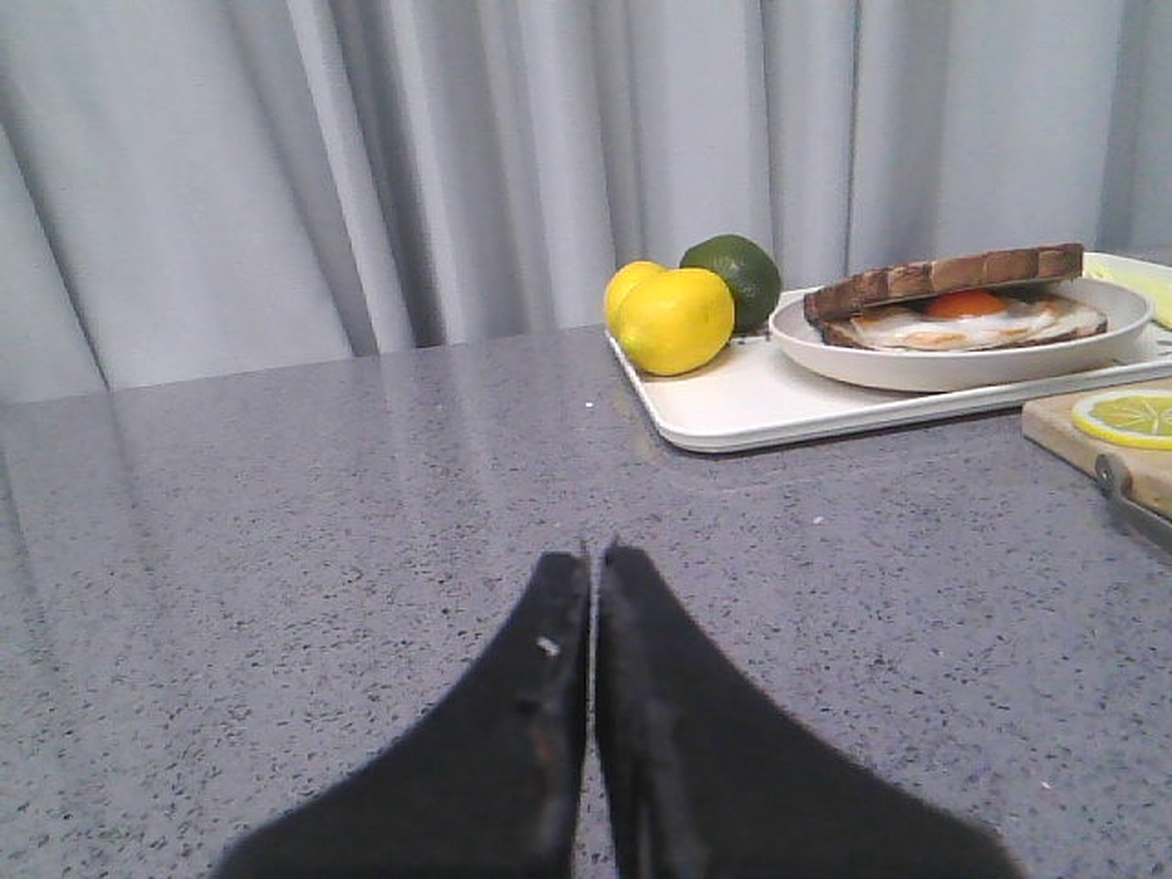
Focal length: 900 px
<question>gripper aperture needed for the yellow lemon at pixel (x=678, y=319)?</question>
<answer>approx. 7.2 centimetres</answer>
